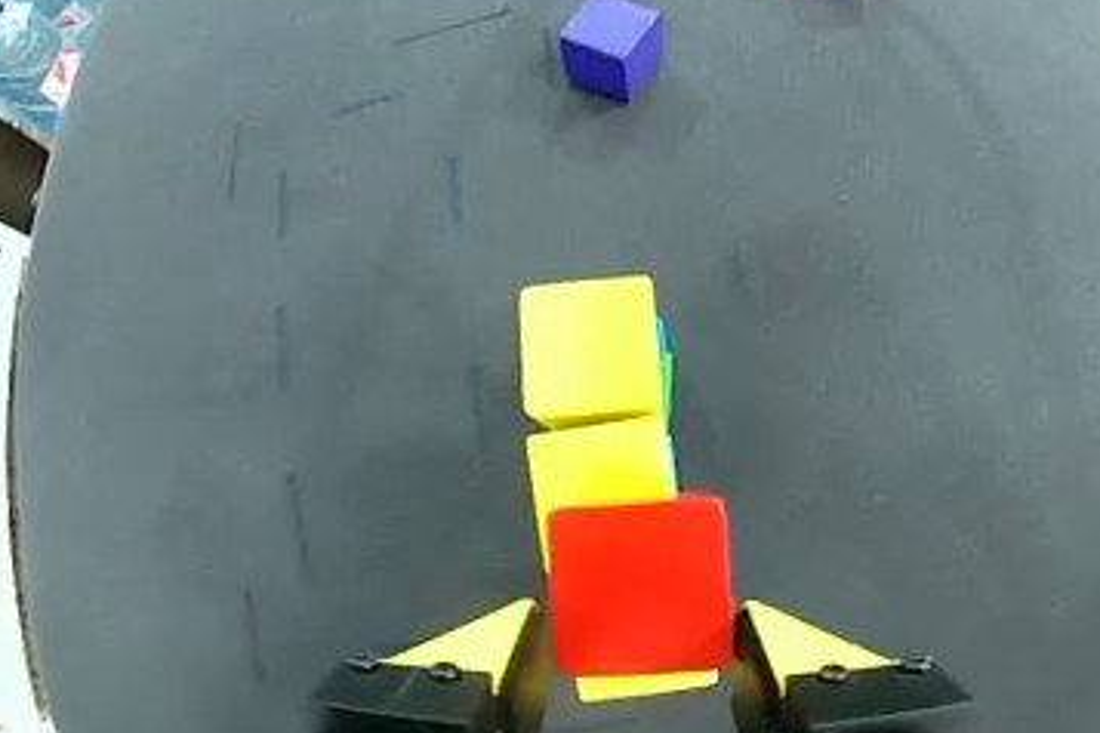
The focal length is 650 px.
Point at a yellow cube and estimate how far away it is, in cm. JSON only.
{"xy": [590, 343], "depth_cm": 14.2}
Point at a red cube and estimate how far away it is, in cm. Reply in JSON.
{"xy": [639, 580], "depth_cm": 10.5}
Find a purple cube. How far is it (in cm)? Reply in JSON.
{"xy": [611, 41], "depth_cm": 22.7}
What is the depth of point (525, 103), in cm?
25.7
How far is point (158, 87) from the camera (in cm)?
28.2
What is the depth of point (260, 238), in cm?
25.3
